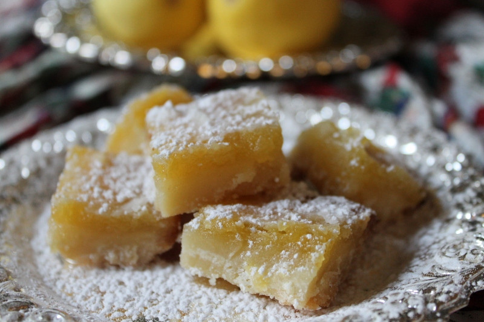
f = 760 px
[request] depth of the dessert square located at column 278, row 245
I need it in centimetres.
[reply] 22.0 centimetres
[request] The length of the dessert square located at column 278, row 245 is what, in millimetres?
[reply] 52 millimetres
